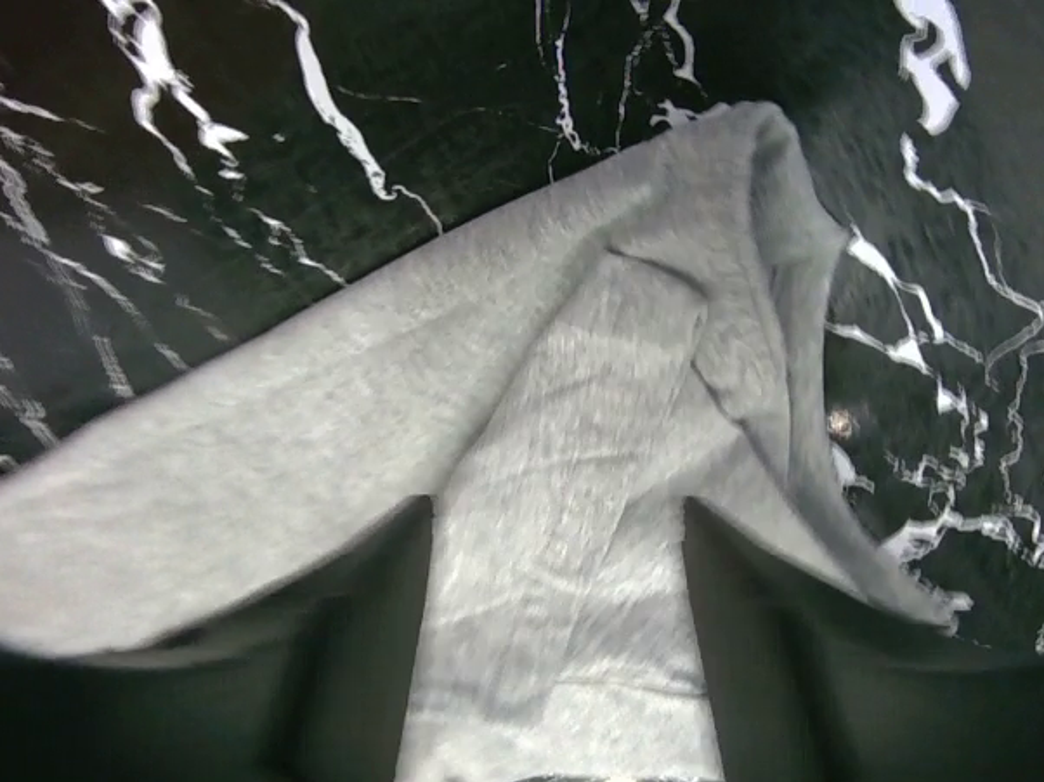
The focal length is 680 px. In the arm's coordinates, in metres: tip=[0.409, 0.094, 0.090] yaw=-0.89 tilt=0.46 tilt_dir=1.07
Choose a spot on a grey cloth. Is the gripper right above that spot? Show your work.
Grey cloth: pixel (592, 356)
Going straight down, the gripper lands at: (593, 402)
Offset right in the picture ≈ -0.001 m
Offset up in the picture ≈ 0.015 m
Picture right, in the arm's axes = (cos(yaw), sin(yaw)) = (cos(-0.89), sin(-0.89)) = (0.629, -0.777)
Picture up, in the arm's axes = (-sin(yaw), cos(yaw)) = (0.777, 0.629)
Move = offset right × picture right + offset up × picture up = -0.001 × (0.629, -0.777) + 0.015 × (0.777, 0.629) = (0.011, 0.010) m
New position = tip + move = (0.409, 0.094) + (0.011, 0.010) = (0.420, 0.104) m
Length of the move = √(0.011² + 0.010²) = 0.015 m
Lined up (within 0.02 m)? 0.015 < 0.02, so yes
